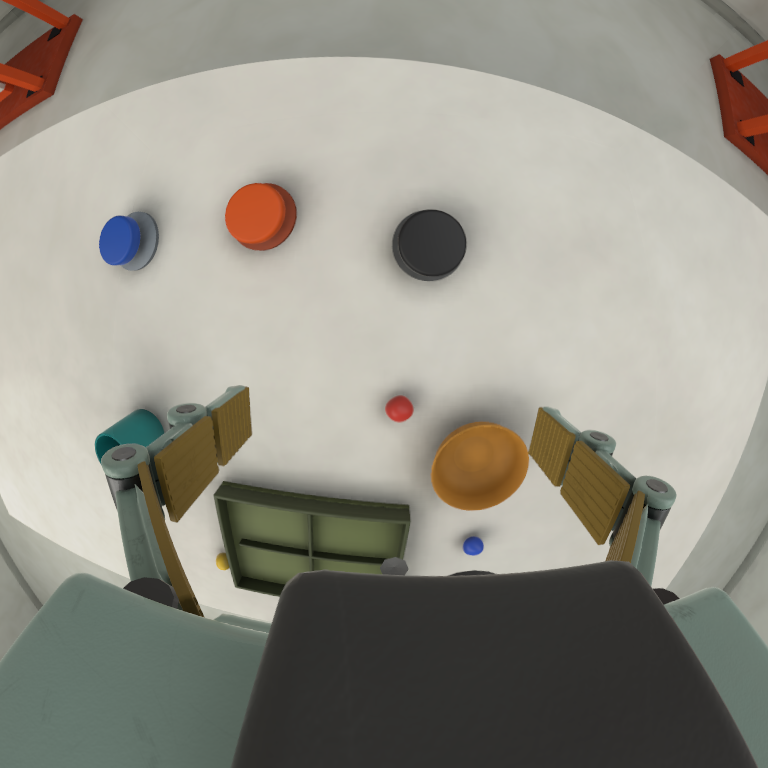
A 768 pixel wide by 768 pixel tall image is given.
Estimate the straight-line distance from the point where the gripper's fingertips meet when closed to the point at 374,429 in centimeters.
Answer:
20.6

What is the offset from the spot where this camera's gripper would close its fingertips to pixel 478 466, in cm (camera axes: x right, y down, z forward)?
(11.2, 8.0, 21.0)

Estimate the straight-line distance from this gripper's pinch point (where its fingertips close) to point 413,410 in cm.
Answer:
17.7

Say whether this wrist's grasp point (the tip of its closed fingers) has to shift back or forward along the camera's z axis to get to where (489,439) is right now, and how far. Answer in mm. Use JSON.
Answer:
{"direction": "forward", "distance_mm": 198}

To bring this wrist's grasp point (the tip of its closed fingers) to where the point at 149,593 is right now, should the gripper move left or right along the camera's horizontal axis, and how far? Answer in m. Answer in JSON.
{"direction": "left", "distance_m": 0.044}

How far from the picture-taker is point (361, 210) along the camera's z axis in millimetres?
330

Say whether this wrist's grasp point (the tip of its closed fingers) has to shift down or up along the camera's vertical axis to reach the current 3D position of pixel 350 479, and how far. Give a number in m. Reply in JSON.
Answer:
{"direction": "down", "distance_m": 0.099}

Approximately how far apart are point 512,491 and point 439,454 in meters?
0.109

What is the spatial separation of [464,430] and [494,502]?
11.2 centimetres

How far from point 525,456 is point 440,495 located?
0.108 m

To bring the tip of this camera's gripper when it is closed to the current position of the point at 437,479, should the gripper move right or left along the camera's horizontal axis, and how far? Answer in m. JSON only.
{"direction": "right", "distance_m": 0.056}

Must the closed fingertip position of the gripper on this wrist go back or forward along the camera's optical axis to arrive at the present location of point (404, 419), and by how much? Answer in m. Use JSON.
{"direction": "forward", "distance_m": 0.171}

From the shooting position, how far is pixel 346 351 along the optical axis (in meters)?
0.378

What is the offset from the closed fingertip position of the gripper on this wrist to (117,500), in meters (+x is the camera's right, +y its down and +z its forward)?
(-0.102, 0.019, -0.110)

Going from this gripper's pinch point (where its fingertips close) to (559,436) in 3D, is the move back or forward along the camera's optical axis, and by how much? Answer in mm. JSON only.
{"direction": "back", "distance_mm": 34}

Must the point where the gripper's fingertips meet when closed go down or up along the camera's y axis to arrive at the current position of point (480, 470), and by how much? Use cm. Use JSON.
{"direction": "down", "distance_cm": 8.6}

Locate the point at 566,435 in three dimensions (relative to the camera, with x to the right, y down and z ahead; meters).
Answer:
(0.095, 0.027, 0.162)

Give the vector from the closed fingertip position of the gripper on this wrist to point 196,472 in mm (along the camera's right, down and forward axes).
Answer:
(-90, 17, -67)

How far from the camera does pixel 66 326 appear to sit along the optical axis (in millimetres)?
366

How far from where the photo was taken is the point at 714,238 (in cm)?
31.3
